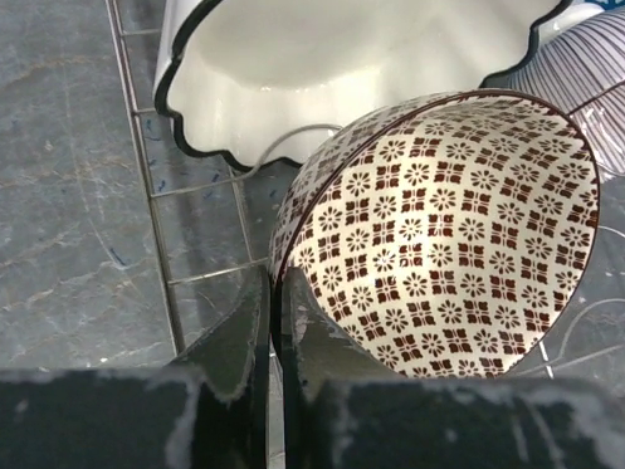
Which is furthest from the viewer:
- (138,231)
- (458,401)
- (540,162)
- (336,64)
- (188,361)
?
(138,231)

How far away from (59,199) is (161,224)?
2.03 inches

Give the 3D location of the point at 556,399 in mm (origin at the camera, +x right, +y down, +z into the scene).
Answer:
(17, 11, 35)

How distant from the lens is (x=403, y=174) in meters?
0.172

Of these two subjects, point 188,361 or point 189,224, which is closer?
point 188,361

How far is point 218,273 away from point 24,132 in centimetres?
12.2

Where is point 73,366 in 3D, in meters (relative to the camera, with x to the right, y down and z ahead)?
(-0.112, 0.062, 0.225)

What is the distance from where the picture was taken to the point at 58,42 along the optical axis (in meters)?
0.251

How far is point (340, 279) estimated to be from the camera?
174 millimetres

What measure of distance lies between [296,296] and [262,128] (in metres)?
0.117

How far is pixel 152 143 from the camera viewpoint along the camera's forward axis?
0.254 meters

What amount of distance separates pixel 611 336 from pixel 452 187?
0.626 ft

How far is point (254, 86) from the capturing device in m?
0.211

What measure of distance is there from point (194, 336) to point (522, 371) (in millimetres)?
181

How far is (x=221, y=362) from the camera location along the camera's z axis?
0.081 metres

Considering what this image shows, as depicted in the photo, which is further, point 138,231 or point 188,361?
point 138,231

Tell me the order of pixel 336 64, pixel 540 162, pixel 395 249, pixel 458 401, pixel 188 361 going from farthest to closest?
pixel 336 64, pixel 395 249, pixel 540 162, pixel 188 361, pixel 458 401

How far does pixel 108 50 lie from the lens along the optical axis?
0.845 feet

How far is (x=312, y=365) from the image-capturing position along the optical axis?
0.080 m

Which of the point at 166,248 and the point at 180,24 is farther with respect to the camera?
the point at 166,248

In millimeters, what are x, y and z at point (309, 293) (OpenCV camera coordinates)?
(-1, 14, 122)

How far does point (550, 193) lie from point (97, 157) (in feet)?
0.678

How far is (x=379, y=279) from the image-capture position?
18.0 cm
